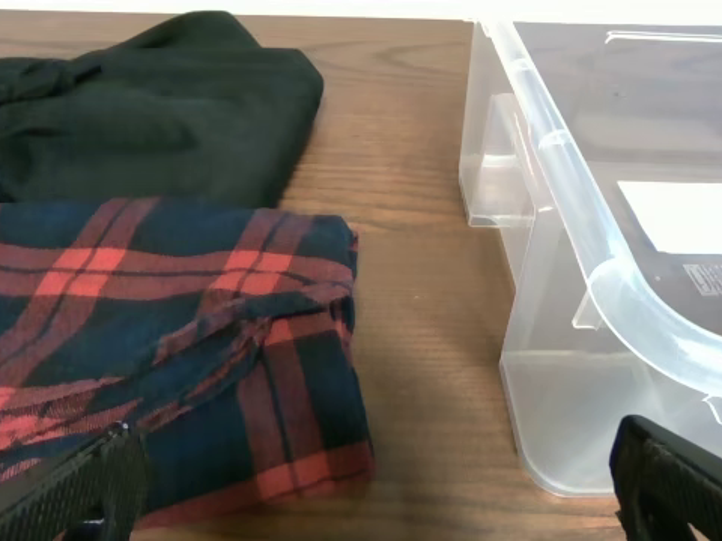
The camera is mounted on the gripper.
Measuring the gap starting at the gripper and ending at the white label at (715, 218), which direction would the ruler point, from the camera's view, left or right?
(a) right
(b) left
a
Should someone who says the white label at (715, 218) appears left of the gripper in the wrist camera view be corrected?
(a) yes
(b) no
a
